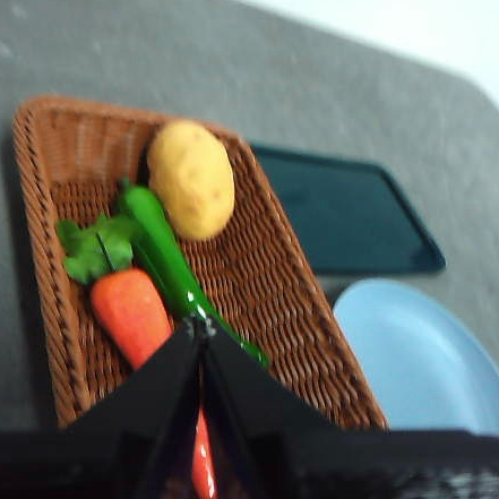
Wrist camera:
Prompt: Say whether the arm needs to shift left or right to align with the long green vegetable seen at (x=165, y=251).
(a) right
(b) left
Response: (b)

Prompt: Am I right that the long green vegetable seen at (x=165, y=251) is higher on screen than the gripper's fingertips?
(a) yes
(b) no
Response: (a)

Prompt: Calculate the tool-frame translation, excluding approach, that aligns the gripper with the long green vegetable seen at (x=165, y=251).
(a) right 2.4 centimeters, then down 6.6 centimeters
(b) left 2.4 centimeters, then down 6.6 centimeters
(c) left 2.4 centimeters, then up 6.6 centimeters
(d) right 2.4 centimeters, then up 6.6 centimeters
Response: (b)

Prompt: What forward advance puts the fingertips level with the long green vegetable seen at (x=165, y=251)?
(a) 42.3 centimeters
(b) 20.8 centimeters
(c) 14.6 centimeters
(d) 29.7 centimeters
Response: (b)

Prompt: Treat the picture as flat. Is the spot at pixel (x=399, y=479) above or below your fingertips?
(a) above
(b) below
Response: (b)

